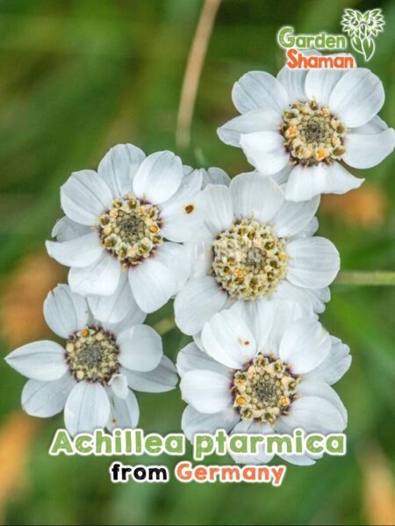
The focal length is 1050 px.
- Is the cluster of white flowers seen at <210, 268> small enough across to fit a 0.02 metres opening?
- No.
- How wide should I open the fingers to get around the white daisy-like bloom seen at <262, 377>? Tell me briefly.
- Close to 0.016 metres.
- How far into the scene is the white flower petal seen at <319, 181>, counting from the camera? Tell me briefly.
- The white flower petal seen at <319, 181> sits about 0.102 metres away.
